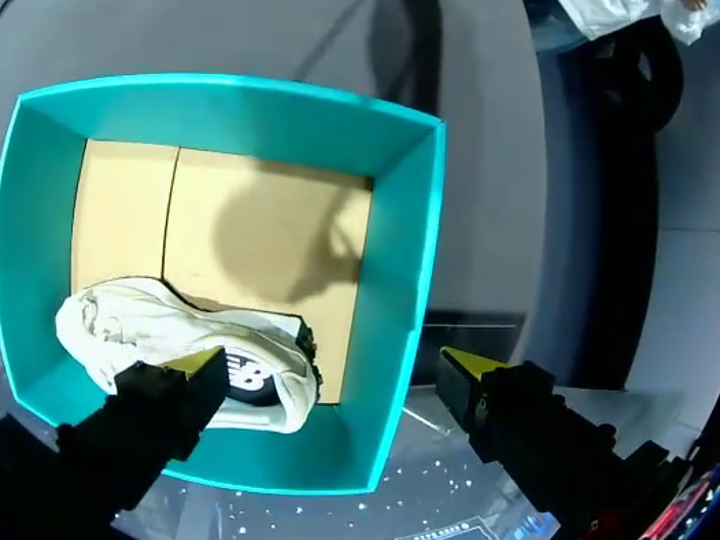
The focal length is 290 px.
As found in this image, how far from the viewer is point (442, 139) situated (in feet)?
0.56

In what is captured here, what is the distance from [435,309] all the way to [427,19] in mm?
410

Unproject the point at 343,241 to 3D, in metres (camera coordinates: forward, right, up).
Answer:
(0.303, -0.017, 0.029)

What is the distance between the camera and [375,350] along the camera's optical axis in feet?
0.79

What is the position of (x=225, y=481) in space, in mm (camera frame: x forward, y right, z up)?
(169, -104, -174)

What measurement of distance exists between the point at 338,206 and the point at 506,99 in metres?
0.31

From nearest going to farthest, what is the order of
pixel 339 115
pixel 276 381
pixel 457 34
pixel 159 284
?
pixel 339 115 → pixel 276 381 → pixel 159 284 → pixel 457 34

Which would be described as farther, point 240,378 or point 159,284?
point 159,284

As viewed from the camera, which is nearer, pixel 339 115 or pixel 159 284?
pixel 339 115

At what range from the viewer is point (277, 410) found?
0.669ft

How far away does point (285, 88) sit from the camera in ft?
0.47

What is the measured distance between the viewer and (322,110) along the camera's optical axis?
0.17 meters

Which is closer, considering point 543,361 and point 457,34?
point 457,34

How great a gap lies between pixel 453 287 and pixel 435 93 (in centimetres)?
24.7

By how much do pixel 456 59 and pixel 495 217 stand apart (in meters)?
0.23

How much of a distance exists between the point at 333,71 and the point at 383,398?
33.7 cm

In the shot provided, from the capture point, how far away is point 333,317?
31.0cm

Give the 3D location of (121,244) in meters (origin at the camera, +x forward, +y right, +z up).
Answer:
(0.239, -0.261, 0.022)

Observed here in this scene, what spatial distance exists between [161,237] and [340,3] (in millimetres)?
373

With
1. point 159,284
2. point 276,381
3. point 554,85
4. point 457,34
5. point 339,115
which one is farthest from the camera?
point 554,85

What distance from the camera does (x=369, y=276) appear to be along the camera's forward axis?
11.01 inches

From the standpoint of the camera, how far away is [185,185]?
0.25 meters

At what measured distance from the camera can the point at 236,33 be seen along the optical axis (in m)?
0.24
